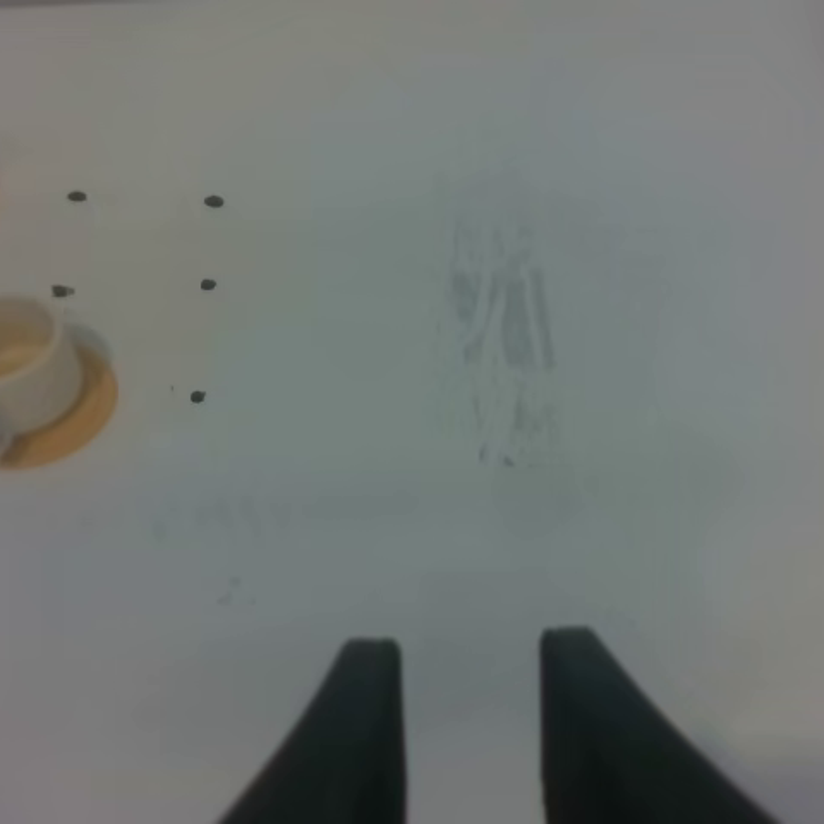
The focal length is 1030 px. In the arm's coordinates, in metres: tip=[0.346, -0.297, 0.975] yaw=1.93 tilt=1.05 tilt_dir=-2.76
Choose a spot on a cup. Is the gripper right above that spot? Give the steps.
Cup: at (6, 364)
Where the gripper would land: below the picture
Offset right in the picture ≈ -0.194 m
Offset up in the picture ≈ 0.252 m
Picture right, in the arm's axes = (cos(yaw), sin(yaw)) = (cos(1.93), sin(1.93)) = (-0.352, 0.936)
Picture up, in the arm's axes = (-sin(yaw), cos(yaw)) = (-0.936, -0.352)
Move = offset right × picture right + offset up × picture up = -0.194 × (-0.352, 0.936) + 0.252 × (-0.936, -0.352) = (-0.168, -0.270) m
New position = tip + move = (0.346, -0.297) + (-0.168, -0.270) = (0.178, -0.567) m
Length of the move = √((-0.168)² + (-0.270)²) = 0.318 m
Lined up (within 0.02 m)? 0.318 ≥ 0.02, so no
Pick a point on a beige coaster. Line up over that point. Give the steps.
Beige coaster: at (48, 445)
Where the gripper would land: below the picture
Offset right in the picture ≈ -0.171 m
Offset up in the picture ≈ 0.214 m
Picture right, in the arm's axes = (cos(yaw), sin(yaw)) = (cos(1.93), sin(1.93)) = (-0.352, 0.936)
Picture up, in the arm's axes = (-sin(yaw), cos(yaw)) = (-0.936, -0.352)
Move = offset right × picture right + offset up × picture up = -0.171 × (-0.352, 0.936) + 0.214 × (-0.936, -0.352) = (-0.140, -0.235) m
New position = tip + move = (0.346, -0.297) + (-0.140, -0.235) = (0.206, -0.532) m
Length of the move = √((-0.140)² + (-0.235)²) = 0.274 m
Lined up to begin with (within 0.02 m)? 0.274 ≥ 0.02, so no
